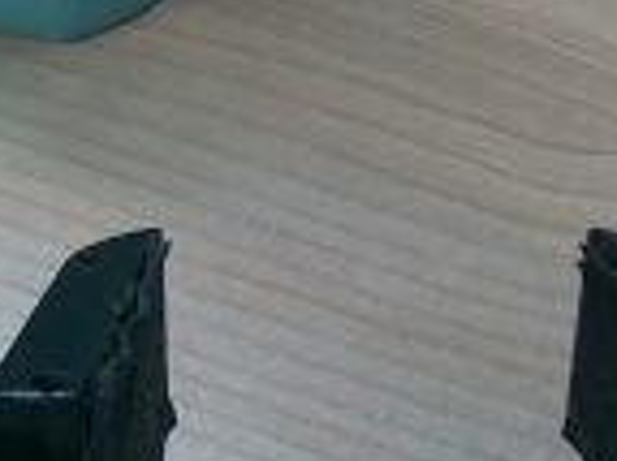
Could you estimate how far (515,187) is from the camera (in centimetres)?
17.6

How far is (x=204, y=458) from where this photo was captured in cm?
14.6

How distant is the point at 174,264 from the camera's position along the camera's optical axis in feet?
0.537

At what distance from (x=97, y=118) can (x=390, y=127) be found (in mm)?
56

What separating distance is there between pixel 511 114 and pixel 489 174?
0.016m

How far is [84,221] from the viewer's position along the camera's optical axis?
16.7 cm

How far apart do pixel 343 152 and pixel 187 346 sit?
0.159 ft

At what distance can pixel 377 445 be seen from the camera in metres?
0.149

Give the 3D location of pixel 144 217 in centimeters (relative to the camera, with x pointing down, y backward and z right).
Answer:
(-0.2, -16.8, -2.9)

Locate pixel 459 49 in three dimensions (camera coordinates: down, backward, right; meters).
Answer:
(-0.037, -0.193, 0.031)

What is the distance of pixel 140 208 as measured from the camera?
169 millimetres

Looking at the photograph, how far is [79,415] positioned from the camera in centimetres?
7.0

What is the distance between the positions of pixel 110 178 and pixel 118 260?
8.1 centimetres

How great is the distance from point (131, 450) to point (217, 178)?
0.306 feet

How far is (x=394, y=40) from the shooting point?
0.193m

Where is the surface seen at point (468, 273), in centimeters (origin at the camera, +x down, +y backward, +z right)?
(0.8, -16.6, 2.8)

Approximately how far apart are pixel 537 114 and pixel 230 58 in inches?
2.43

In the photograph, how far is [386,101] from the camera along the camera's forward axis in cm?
18.5
